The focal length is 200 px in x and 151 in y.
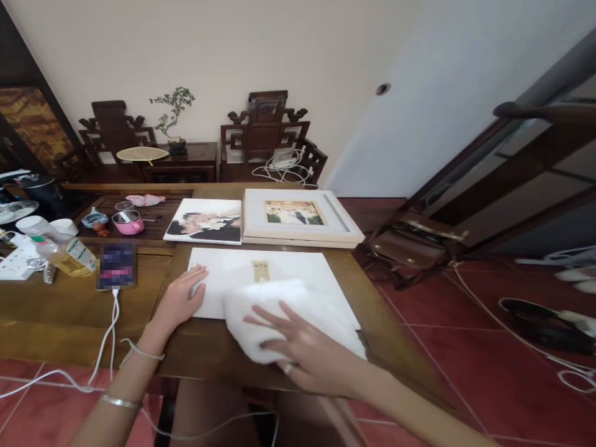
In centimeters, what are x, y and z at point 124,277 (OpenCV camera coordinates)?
(-31.9, 14.4, 29.2)

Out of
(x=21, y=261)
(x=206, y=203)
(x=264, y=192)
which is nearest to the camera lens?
(x=21, y=261)

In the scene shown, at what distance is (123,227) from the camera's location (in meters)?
0.447

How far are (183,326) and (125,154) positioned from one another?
1.345 m

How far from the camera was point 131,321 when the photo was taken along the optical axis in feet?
0.875

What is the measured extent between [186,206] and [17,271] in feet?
1.624

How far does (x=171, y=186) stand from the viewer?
770 mm

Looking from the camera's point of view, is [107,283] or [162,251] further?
[162,251]

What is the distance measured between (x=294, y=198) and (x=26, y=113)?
184.9 cm

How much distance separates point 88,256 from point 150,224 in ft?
0.936

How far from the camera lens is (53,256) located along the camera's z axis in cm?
23.8

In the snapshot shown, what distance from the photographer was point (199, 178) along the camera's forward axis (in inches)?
60.49

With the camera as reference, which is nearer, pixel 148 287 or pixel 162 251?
pixel 148 287

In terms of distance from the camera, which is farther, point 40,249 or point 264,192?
point 264,192

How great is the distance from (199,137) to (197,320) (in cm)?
215.4

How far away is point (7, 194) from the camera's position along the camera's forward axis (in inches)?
13.46

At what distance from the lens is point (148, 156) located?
0.998 m

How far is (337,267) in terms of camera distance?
530 mm

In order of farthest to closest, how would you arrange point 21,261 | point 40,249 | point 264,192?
point 264,192, point 21,261, point 40,249

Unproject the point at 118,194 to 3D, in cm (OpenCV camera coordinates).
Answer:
(-75.5, -18.8, 66.6)

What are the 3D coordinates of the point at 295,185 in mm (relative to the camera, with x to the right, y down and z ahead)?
(-13, -209, 923)

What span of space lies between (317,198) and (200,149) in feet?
3.371

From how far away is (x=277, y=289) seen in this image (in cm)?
38.9
